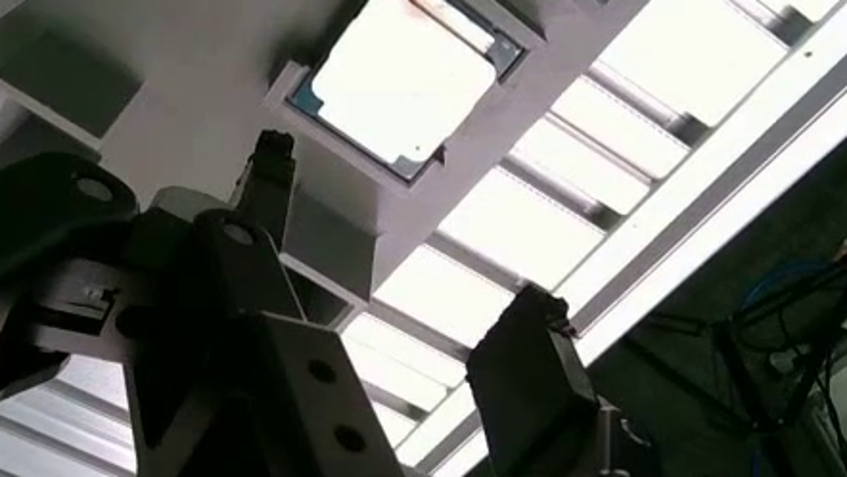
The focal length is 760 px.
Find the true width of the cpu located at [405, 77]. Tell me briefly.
About 4.3 cm across.
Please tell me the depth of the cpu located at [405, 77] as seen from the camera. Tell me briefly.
Its depth is about 22.0 cm.
